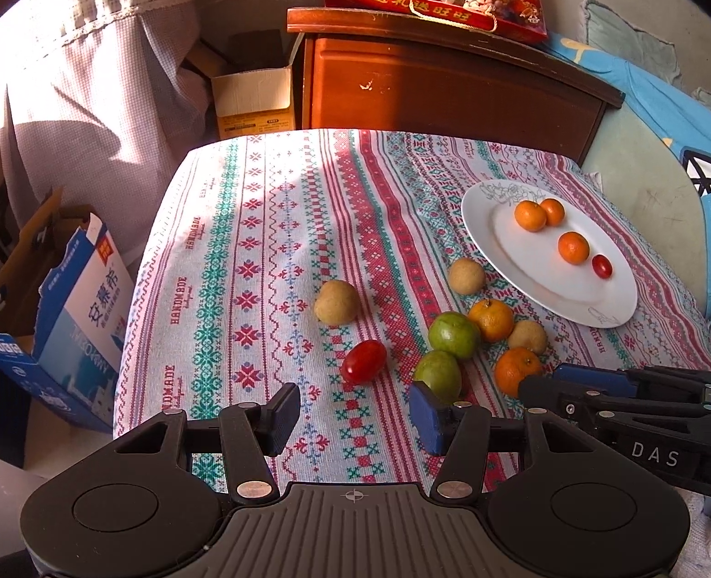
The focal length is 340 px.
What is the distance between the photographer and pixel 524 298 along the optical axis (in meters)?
0.254

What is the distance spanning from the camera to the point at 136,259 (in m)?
0.506

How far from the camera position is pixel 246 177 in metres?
0.328

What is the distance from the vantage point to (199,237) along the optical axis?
0.859 feet

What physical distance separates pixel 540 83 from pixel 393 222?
322 millimetres

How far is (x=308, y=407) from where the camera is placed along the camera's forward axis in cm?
18.0

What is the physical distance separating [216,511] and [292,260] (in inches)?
8.34

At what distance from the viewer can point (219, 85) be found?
0.436 metres

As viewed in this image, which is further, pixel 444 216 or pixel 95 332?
pixel 95 332

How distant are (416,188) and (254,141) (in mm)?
192

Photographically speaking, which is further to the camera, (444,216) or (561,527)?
(444,216)

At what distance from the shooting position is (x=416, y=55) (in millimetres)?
335

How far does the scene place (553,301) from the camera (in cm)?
24.0

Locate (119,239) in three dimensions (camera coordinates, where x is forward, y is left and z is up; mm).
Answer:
(464, 389, 87)

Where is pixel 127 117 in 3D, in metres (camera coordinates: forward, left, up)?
(0.355, 0.316, 0.245)

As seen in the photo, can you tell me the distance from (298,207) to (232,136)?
0.326 m

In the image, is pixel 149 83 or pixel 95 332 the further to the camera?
pixel 95 332

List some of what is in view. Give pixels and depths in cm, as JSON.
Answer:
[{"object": "red tomato", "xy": [363, 361], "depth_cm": 18.8}, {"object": "white plate", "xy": [538, 285], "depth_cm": 25.7}, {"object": "wooden cabinet", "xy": [447, 92], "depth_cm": 37.6}, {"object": "green fruit", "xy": [440, 374], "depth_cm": 17.9}, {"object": "cardboard box", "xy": [254, 101], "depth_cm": 46.5}, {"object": "blue carton", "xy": [76, 312], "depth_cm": 33.5}]
